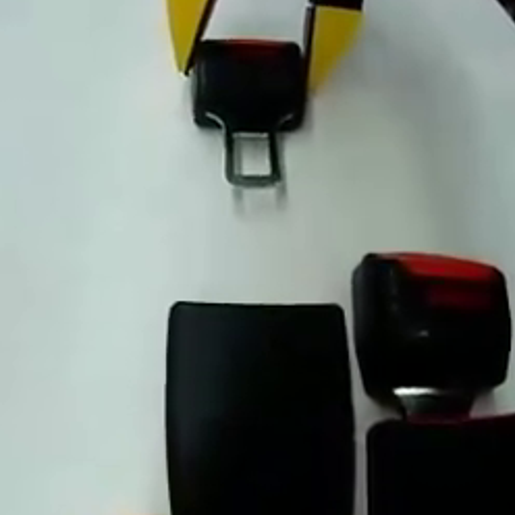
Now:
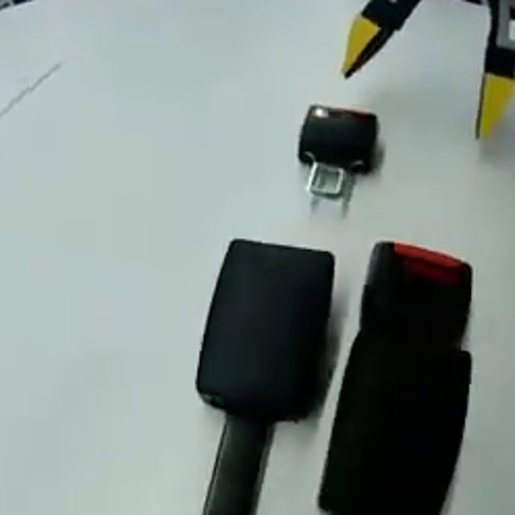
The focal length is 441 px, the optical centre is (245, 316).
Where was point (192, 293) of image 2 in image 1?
[103, 388]
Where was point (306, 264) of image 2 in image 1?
[281, 339]
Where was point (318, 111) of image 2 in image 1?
[210, 49]
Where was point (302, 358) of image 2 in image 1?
[314, 494]
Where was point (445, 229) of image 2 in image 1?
[422, 195]
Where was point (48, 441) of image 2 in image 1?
out of view
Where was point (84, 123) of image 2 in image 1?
out of view
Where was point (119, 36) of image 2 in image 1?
out of view
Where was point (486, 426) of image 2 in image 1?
out of view
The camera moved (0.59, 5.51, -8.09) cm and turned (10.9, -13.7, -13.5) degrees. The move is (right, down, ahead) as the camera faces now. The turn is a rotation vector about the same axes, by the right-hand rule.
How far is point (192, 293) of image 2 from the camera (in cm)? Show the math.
Same point in image 1: (103, 388)
Lens distortion: too large to triangulate
Estimated depth: about 22.5 cm
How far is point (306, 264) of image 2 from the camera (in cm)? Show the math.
Same point in image 1: (281, 339)
Lens distortion: small
Corrected for the turn = (281, 339) rotated by (-10.9, 13.7, 13.5) degrees = (376, 450)
Shift in y = 450 - 264 = 186 px
Pixels from centre = 450 - 316 = 134 px
Depth = (focal length * move down - pixels from centre * move ahead) / shift = (441 * 5.51 - 134 * (-8.09)) / 186 = (2429.91 - (-1084.06)) / 186 = 3513.97 / 186 = 18.9 cm
